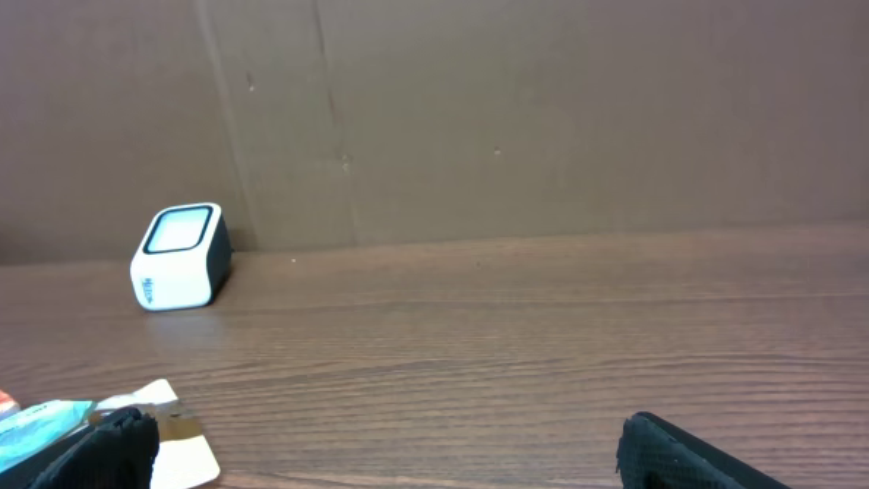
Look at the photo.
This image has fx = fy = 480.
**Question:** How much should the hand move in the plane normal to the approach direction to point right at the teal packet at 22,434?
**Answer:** 24.9 centimetres left / 16.2 centimetres down

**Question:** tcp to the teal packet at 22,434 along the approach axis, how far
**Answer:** 16.2 centimetres

